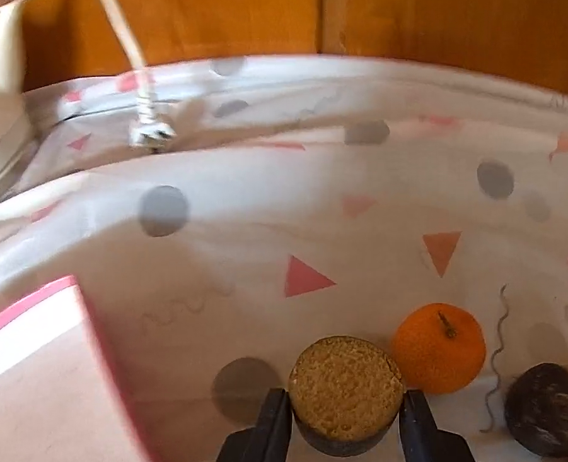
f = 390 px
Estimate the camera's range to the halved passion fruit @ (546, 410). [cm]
12.0 cm
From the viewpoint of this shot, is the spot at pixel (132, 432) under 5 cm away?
No
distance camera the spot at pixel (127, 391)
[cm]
15.2 cm
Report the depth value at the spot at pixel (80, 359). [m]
0.162 m
